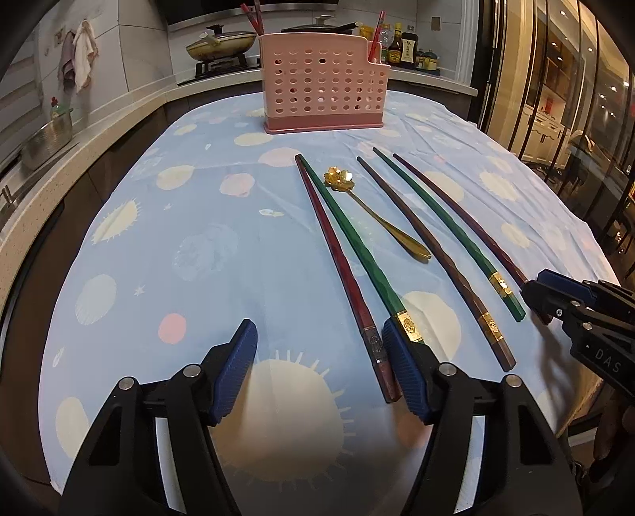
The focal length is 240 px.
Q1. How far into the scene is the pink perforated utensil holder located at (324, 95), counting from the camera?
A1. 0.280 metres.

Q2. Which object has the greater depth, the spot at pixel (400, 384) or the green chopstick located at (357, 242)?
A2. The green chopstick located at (357, 242).

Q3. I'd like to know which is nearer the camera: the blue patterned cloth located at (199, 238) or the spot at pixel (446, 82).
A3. The blue patterned cloth located at (199, 238).

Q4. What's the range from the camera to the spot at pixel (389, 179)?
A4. 0.224 metres.

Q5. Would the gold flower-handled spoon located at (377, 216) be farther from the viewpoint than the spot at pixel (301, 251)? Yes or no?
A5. Yes.

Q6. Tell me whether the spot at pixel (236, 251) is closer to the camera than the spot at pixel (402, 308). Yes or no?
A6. No.

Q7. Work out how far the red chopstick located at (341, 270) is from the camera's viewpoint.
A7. 0.148 metres.

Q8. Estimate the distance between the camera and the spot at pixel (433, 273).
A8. 0.148 metres.

